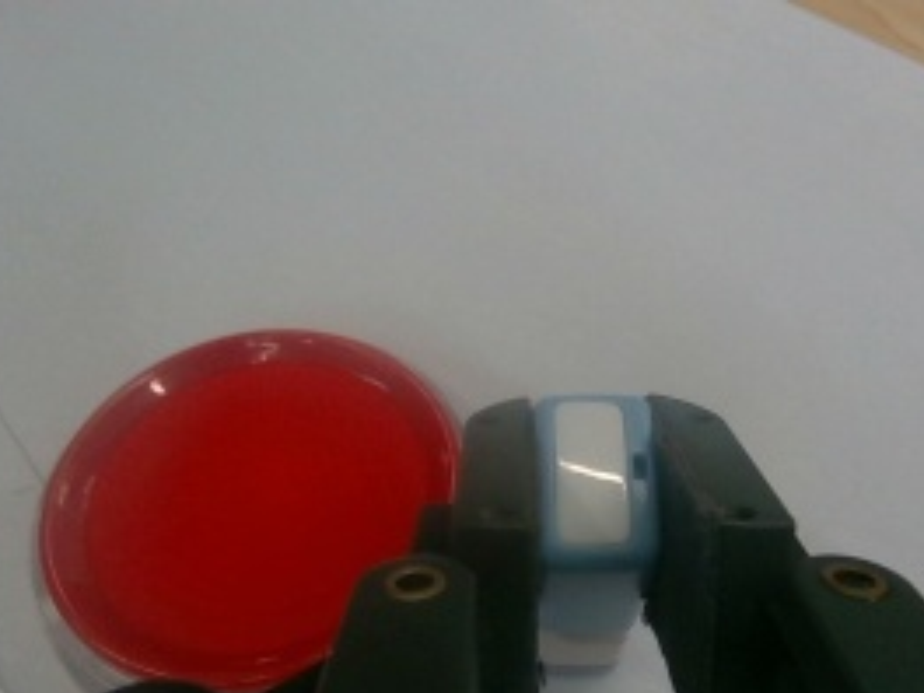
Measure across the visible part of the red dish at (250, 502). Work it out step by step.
Actual span ≈ 7.4 cm
Opposite edges: (104, 660), (363, 343)
Apparent span = √((363 - 104)² + (660 - 343)²) = 409 px
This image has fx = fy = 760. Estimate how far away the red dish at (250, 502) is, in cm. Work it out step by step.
Distance from the camera = focal length · actual span / apparent span = 760 · 7.4 / 409 = 13.8 cm
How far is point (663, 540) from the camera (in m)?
0.09
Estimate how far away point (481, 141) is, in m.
0.23
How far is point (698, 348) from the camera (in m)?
0.18
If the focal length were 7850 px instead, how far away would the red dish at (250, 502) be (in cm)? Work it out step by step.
Distance from the camera = focal length · actual span / apparent span = 7850 · 7.4 / 409 = 142.0 cm
